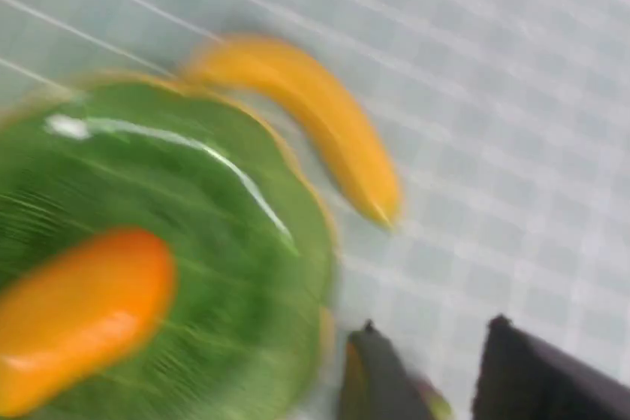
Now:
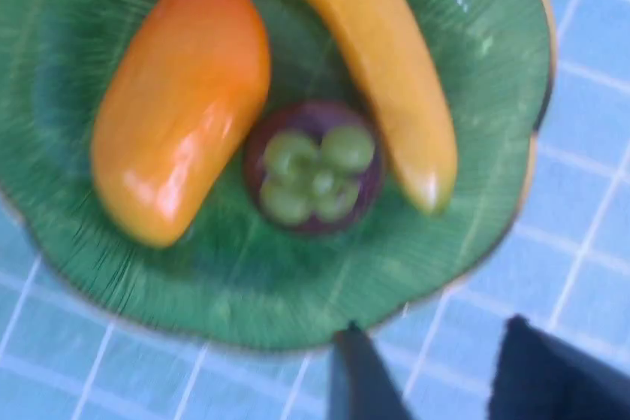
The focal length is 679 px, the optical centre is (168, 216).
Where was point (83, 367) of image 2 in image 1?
out of view
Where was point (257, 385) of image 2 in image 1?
out of view
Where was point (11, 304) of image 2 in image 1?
out of view
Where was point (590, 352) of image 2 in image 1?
out of view
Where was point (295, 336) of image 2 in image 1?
out of view
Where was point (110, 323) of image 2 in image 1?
out of view
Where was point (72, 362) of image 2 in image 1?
out of view
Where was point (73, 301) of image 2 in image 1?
out of view
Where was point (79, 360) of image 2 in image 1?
out of view
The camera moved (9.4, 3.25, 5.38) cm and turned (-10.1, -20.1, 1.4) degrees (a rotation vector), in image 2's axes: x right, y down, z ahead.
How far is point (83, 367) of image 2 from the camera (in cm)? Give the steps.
Same point in image 1: out of view, so can't triangulate
Estimated depth ≈ 35.7 cm
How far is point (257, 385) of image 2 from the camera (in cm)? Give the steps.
Same point in image 1: out of view, so can't triangulate
Estimated depth ≈ 34.4 cm
